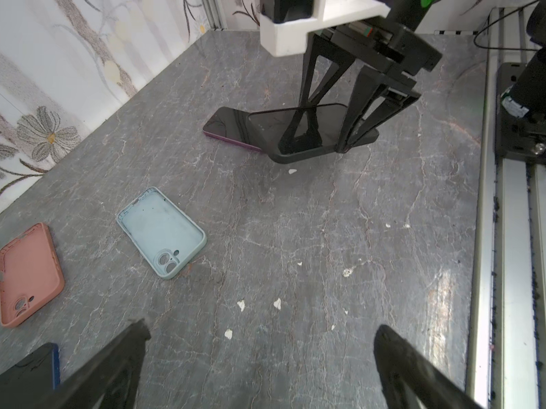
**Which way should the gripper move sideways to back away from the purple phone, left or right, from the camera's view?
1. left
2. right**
2

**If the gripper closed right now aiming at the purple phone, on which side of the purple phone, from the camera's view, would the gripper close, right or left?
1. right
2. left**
1

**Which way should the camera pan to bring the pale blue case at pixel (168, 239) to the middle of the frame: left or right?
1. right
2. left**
2

